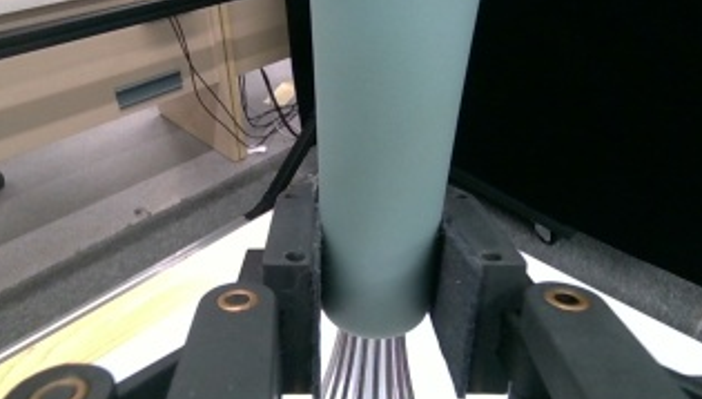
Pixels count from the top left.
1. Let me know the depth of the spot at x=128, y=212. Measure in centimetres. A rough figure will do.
Approximately 154 centimetres.
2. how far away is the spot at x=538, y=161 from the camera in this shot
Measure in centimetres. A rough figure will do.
Around 131 centimetres.
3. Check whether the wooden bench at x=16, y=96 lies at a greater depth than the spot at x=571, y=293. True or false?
true
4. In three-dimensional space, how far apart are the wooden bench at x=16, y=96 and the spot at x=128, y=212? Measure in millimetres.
That's roughly 494 millimetres.
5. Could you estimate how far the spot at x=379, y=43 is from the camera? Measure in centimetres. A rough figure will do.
Approximately 7 centimetres.
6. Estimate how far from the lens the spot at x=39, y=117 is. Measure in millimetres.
About 1225 millimetres.
